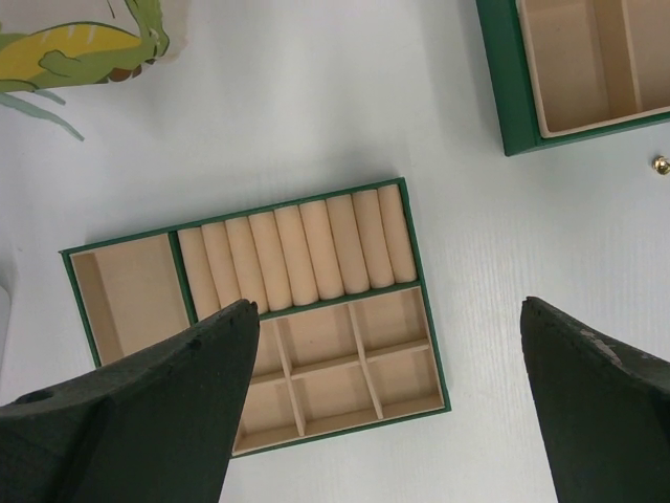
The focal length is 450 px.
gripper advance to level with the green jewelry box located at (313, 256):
0.099 metres.
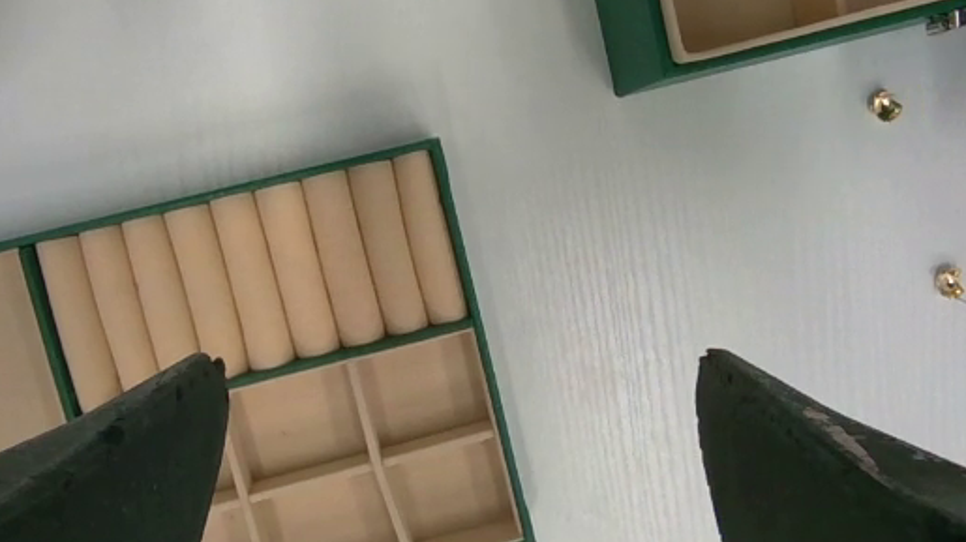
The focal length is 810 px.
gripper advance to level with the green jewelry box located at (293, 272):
0.101 metres.
